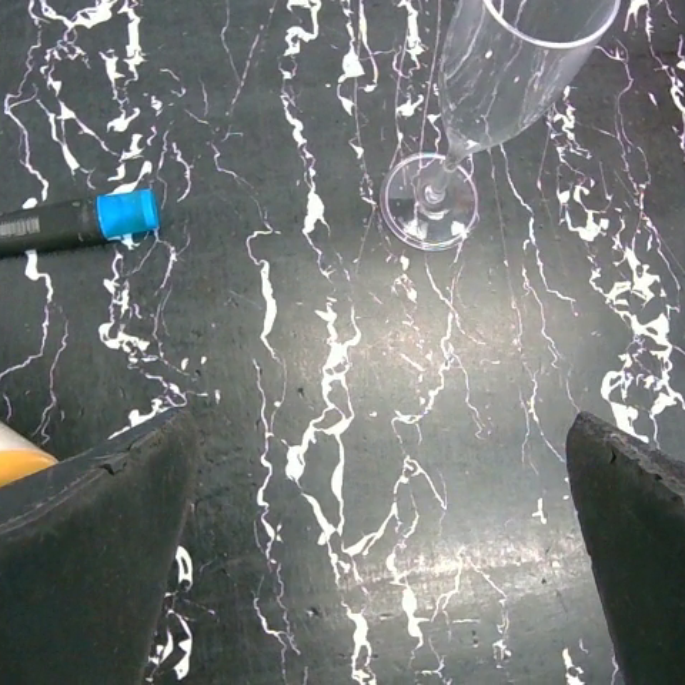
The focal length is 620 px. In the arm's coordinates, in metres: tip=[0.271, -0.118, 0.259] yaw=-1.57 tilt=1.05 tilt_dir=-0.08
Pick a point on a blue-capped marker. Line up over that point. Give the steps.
Blue-capped marker: at (100, 220)
Spot straight below the gripper: (331, 439)
Gap right in the image ≈ -0.144 m
Gap up in the image ≈ 0.130 m
Image right, in the arm's axes = (cos(yaw), sin(yaw)) = (cos(-1.57), sin(-1.57)) = (0.001, -1.000)
Image up, in the arm's axes = (-sin(yaw), cos(yaw)) = (1.000, 0.001)
Move = gap right × image right + gap up × image up = -0.144 × (0.001, -1.000) + 0.130 × (1.000, 0.001) = (0.130, 0.144) m
Goal = tip + move = (0.271, -0.118) + (0.130, 0.144) = (0.401, 0.026) m
Length of the move = √(0.130² + 0.144²) = 0.194 m
Lined up before moving (within 0.02 m)? 0.194 ≥ 0.02, so no
